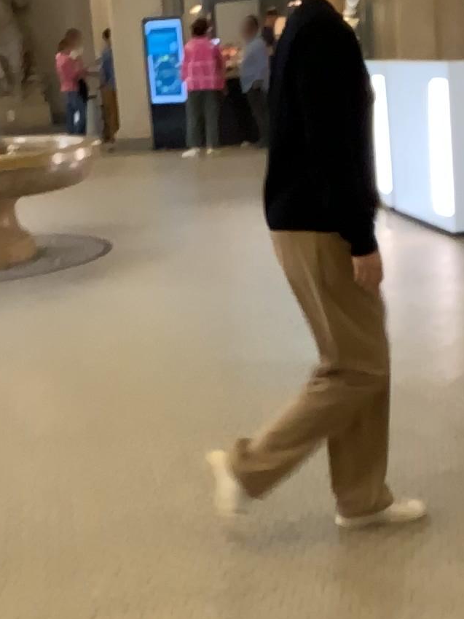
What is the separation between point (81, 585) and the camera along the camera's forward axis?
3.16 m

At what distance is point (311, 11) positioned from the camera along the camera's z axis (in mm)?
2919

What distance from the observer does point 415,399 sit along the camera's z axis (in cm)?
453

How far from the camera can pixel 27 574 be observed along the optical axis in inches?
128

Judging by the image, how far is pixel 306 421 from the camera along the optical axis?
319 cm

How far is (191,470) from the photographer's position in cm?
394

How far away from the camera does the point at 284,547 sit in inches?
130

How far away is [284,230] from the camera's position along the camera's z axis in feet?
10.1
